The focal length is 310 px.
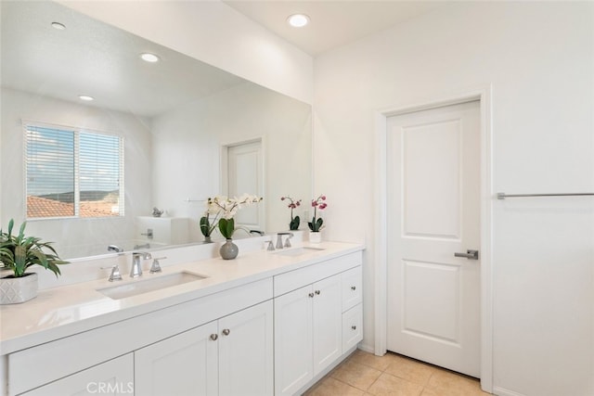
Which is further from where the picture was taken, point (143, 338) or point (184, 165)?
point (184, 165)

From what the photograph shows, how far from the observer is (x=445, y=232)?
232 centimetres

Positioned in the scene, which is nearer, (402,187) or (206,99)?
(206,99)

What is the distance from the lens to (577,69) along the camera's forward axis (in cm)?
177

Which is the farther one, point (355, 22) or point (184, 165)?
point (355, 22)

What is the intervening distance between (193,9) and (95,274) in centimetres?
168

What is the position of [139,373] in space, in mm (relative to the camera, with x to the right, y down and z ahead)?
(-599, 667, 1165)

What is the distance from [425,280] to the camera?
2.40m

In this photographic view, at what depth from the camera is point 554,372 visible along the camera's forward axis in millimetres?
1832

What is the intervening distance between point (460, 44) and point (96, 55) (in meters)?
2.29

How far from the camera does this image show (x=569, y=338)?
179 cm

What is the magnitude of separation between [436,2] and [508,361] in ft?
8.16

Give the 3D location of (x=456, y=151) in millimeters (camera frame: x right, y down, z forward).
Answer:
(1176, -343, 2262)

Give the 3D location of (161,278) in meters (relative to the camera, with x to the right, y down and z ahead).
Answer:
(-0.72, 0.43, 1.63)

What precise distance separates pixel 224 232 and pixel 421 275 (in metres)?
1.57

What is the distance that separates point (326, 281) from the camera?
2.16 meters

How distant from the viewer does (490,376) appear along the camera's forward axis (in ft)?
6.64

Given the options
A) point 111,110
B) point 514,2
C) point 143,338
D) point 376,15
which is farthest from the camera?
point 376,15

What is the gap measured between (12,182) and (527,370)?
2943 mm

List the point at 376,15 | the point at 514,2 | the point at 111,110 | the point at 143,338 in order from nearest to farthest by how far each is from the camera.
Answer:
1. the point at 143,338
2. the point at 111,110
3. the point at 514,2
4. the point at 376,15

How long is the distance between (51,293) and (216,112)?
4.65 ft

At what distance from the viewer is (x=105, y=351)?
1.08 m

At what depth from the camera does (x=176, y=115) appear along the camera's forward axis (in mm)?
1956
